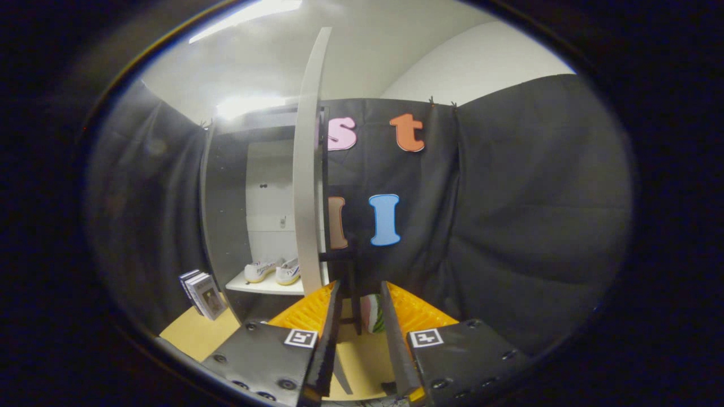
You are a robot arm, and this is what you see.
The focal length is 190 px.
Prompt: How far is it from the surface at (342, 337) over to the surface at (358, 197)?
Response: Estimated: 78.6 cm.

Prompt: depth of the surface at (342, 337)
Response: I'd estimate 58.8 cm.

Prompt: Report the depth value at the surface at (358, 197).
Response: Estimated at 97.5 cm.

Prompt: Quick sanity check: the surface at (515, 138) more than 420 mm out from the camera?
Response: Yes

